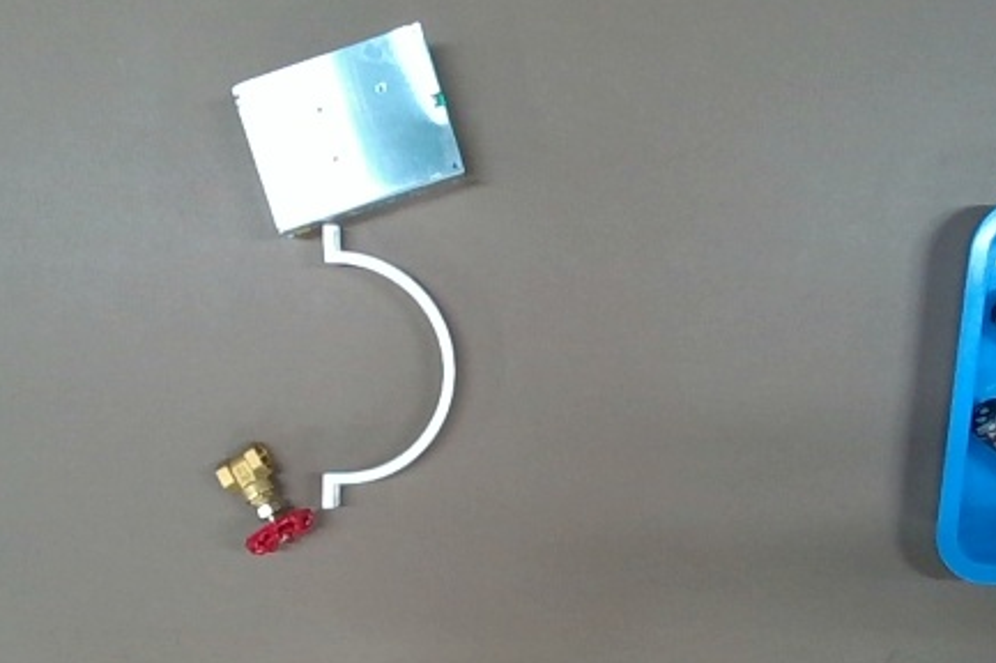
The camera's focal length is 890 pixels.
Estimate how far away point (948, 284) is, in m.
0.62
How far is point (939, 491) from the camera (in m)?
0.64
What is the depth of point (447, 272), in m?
0.63
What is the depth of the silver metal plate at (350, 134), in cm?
58.1
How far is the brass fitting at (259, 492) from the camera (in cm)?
63.9
